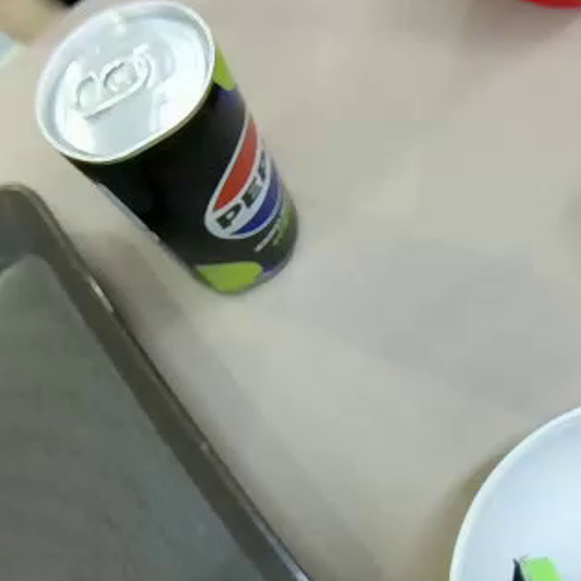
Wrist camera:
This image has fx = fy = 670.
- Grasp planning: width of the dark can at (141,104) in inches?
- about 1.8 inches
